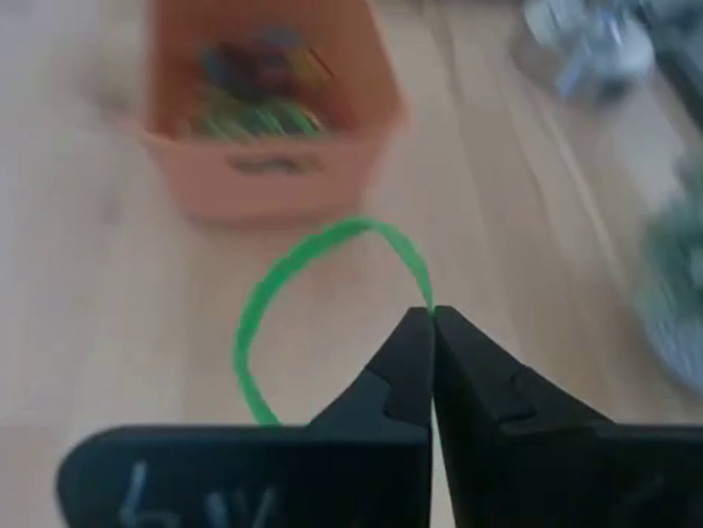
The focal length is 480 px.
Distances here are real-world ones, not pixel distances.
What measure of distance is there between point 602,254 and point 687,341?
95mm

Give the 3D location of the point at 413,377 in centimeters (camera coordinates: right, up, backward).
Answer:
(1.0, -1.7, -7.3)

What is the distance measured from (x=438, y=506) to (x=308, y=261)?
150 millimetres

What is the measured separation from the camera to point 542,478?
47 mm

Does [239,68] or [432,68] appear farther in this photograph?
[432,68]

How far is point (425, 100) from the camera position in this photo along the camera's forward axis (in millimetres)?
389

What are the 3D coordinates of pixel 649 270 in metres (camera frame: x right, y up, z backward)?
(0.157, -0.003, -0.242)

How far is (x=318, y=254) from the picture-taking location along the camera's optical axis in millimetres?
293

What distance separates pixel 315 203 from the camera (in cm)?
28.4

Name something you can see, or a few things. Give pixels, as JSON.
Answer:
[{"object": "green rubber band", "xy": [296, 301]}]

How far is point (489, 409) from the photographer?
6.3 cm

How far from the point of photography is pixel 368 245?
30.2cm

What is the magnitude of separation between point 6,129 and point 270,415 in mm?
249

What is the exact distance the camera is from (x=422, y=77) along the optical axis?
1.329 feet

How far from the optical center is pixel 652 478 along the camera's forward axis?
0.111 ft

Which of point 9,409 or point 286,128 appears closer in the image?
point 9,409

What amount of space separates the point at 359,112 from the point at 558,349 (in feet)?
0.678

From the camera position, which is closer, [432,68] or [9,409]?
[9,409]
